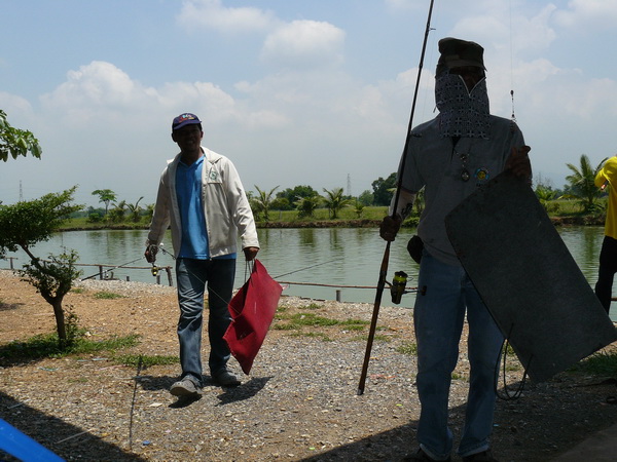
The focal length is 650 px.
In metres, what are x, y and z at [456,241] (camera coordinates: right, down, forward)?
(0.76, 0.06, 3.33)

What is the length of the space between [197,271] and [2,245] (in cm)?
337

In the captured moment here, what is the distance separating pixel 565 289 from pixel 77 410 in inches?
138

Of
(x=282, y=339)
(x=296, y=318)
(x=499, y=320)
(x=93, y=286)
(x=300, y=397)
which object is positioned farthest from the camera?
(x=93, y=286)

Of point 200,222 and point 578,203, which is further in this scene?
point 578,203

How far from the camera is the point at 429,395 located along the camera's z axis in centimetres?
347

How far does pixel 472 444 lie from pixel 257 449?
1.32m

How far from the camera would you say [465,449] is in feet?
11.5

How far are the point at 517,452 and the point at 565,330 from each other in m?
0.95

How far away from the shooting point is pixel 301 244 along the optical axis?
44.0m

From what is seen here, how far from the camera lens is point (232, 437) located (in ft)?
13.8

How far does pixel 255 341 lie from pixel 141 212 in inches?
2667

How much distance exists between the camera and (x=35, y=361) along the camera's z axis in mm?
6410

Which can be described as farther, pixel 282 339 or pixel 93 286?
pixel 93 286

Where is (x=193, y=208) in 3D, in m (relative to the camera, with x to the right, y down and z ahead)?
(-0.93, -0.18, 5.27)

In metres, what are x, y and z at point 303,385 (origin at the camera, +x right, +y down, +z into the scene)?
(-0.04, 1.29, 5.44)

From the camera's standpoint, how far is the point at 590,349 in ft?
11.0

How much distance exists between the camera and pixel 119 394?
5180mm

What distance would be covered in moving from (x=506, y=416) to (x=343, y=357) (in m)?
2.25

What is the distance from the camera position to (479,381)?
136 inches

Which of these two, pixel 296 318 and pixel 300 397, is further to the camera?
pixel 296 318

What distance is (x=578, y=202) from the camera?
159ft

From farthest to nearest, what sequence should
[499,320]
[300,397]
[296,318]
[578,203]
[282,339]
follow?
[578,203] → [296,318] → [282,339] → [300,397] → [499,320]
